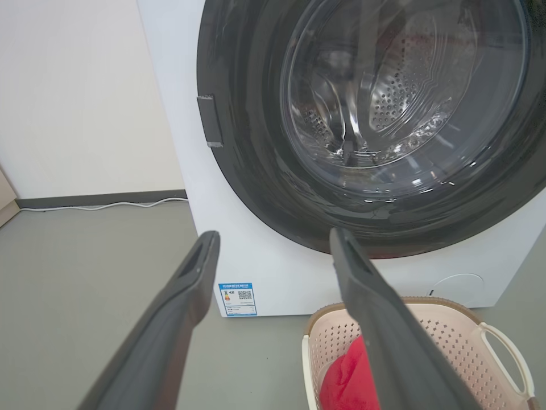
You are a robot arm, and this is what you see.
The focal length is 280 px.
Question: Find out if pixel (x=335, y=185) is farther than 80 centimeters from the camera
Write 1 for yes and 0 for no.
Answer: 0

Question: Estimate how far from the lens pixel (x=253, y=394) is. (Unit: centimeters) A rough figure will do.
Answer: Estimated at 51 centimeters.

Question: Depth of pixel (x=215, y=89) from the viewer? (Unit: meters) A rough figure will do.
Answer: Roughly 0.35 meters.

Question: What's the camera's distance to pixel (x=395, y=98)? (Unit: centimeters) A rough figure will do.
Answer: Looks like 42 centimeters.

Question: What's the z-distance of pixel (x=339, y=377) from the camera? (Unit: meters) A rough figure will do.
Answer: Maybe 0.47 meters.

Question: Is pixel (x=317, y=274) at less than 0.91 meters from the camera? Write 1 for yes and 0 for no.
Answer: 1

